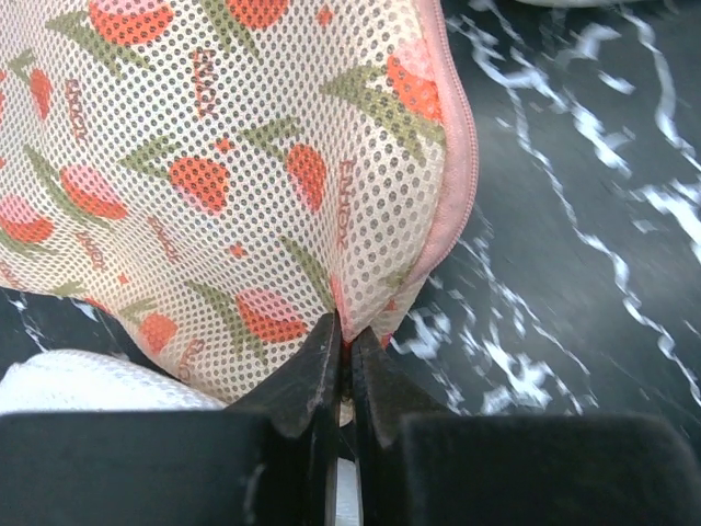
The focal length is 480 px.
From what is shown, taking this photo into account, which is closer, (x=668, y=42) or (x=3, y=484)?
(x=3, y=484)

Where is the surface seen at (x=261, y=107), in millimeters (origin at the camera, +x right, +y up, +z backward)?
(-31, 54, -166)

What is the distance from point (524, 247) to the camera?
0.22 meters

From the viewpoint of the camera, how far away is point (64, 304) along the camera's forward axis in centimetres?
26.7

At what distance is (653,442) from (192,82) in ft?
0.58

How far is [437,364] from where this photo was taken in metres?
0.23

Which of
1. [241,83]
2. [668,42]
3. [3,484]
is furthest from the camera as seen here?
[668,42]

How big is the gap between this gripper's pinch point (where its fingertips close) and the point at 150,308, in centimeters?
10.3

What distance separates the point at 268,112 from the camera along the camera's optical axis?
165mm

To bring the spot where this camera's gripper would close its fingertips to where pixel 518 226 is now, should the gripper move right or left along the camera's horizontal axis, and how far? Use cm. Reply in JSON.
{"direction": "right", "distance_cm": 7.8}

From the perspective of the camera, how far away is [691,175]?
0.20m

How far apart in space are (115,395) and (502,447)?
20.9cm

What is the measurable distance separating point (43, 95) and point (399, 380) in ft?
0.65

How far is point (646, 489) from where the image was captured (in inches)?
1.18

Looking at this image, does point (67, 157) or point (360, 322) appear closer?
point (360, 322)

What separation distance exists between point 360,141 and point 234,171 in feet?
0.23

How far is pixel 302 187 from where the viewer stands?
0.16m

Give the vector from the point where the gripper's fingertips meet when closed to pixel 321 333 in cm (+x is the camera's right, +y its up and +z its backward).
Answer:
(-0.6, 0.2, 2.5)

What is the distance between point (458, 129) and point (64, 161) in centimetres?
16.9

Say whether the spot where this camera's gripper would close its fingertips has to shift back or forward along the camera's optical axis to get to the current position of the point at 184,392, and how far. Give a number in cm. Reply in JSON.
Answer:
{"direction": "forward", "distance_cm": 4.4}

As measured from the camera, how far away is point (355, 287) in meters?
0.13

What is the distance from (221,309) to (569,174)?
16.0 centimetres

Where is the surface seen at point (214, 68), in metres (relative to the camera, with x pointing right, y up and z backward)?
(-0.049, 0.069, -0.169)

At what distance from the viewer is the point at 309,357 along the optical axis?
0.346 ft

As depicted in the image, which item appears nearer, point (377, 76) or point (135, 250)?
point (377, 76)

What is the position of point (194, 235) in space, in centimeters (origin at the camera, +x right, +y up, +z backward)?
(-6.1, 1.1, -18.5)

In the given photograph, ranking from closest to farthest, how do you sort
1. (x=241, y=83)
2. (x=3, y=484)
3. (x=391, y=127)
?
(x=3, y=484), (x=391, y=127), (x=241, y=83)
